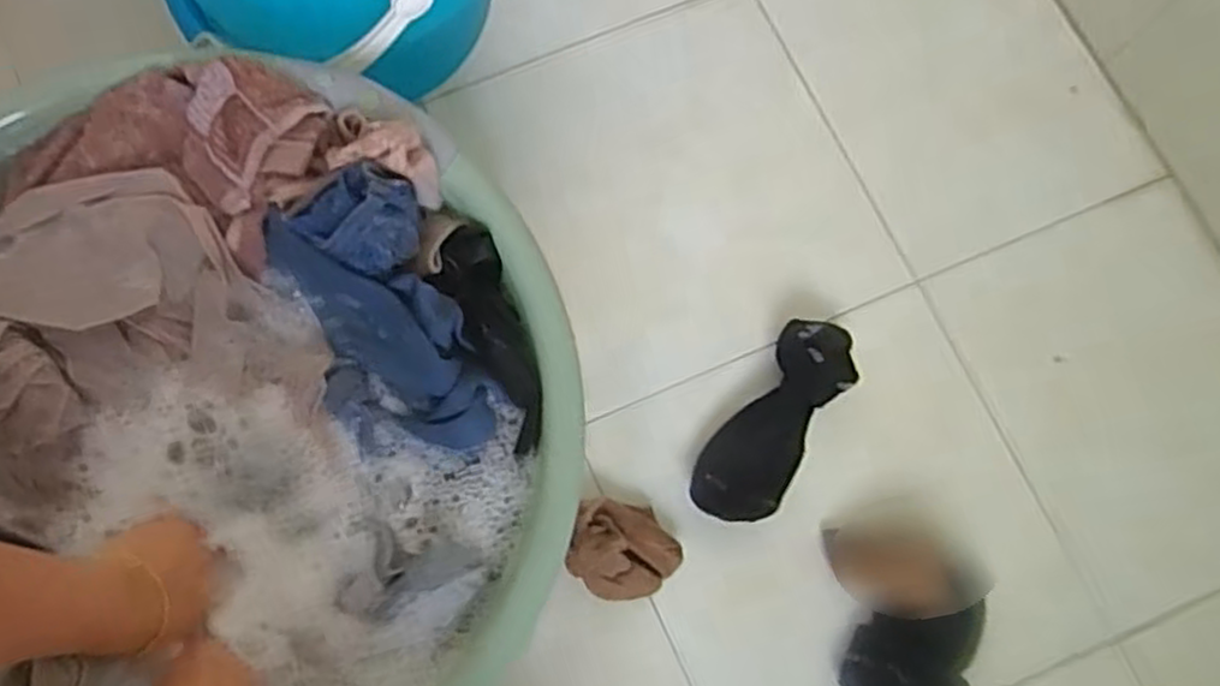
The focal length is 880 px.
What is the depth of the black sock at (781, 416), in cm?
65.0
